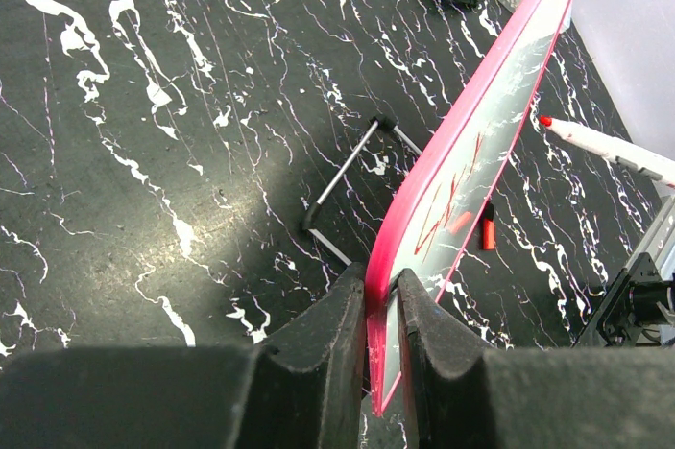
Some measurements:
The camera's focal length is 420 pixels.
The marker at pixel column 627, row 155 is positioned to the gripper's right.
